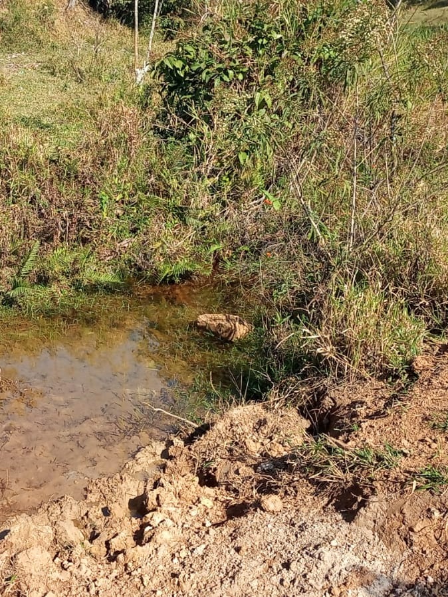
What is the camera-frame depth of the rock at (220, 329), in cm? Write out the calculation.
Edge pixels: (197, 317), (248, 334)
True size across the view ≈ 35.8 cm
Size in the image = √((248 − 197)² + (334 − 317)²) = 54 px
Focal length ≈ 750 px
Depth = focal length × true size ÷ size in the image = 750 × 35.8 ÷ 54 = 497.2 cm
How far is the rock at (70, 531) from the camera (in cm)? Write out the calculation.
Edge pixels: (55, 537), (85, 537)
True size across the view ≈ 12.5 cm
Size in the image = 85 − 55 = 30 px
Depth = focal length × true size ÷ size in the image = 750 × 12.5 ÷ 30 = 312.5 cm
